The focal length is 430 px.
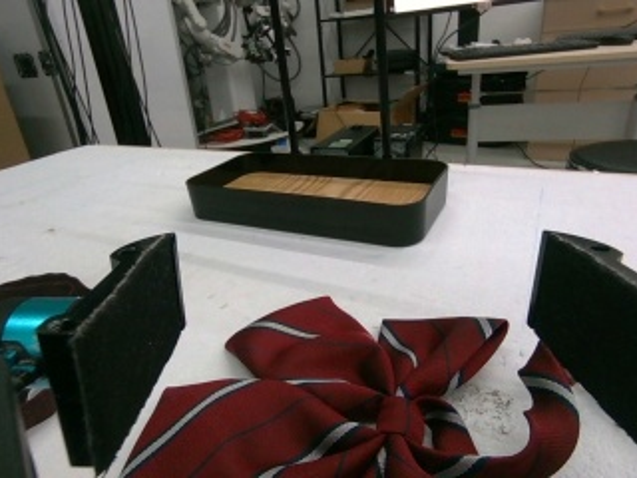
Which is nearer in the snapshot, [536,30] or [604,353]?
[604,353]

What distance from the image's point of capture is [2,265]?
1.021ft

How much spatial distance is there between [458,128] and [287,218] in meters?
2.696

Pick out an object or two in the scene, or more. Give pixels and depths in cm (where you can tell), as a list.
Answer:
- black tray [327, 206]: 29.4 cm
- striped red bow tie [357, 391]

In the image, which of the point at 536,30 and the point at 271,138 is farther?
the point at 271,138

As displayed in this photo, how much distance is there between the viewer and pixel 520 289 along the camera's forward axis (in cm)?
22.9

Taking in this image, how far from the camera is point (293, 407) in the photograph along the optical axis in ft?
0.515

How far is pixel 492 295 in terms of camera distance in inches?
8.94

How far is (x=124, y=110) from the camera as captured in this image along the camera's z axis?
1.402 metres

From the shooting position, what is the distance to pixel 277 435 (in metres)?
0.150

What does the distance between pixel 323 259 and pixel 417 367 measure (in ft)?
0.406

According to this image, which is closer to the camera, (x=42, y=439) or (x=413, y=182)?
(x=42, y=439)

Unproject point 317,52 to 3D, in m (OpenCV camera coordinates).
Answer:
(-0.009, -1.440, 3.336)

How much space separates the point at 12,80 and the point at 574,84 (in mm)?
2582

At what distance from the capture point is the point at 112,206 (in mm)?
409

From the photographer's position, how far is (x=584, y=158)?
109.9 cm

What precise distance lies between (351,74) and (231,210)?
2937 mm

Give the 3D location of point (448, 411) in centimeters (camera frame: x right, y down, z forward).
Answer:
(4.5, 5.9, 15.0)
